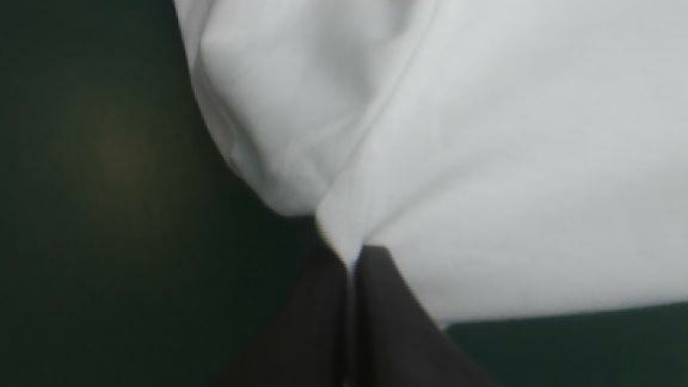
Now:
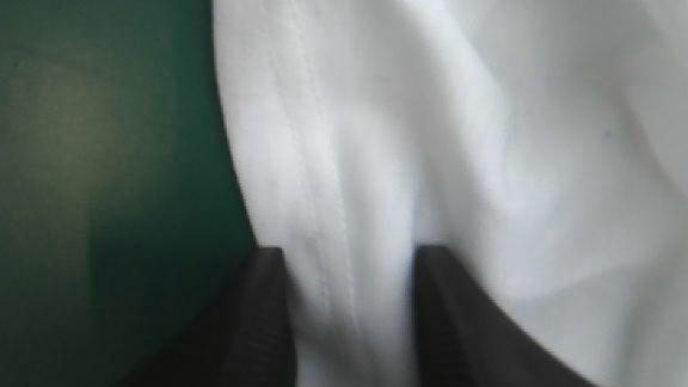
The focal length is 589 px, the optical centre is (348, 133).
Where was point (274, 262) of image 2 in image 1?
on the gripper
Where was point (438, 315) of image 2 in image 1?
on the gripper
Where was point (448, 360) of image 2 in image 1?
on the gripper
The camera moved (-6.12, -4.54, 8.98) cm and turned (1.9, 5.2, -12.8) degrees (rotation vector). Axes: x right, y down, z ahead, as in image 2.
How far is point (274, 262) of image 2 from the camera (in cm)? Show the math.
Same point in image 1: it moves with the camera, so can't triangulate
Estimated depth ≈ 10.7 cm
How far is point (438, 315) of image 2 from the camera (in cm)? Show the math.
Same point in image 1: it moves with the camera, so can't triangulate
Estimated depth ≈ 9.5 cm
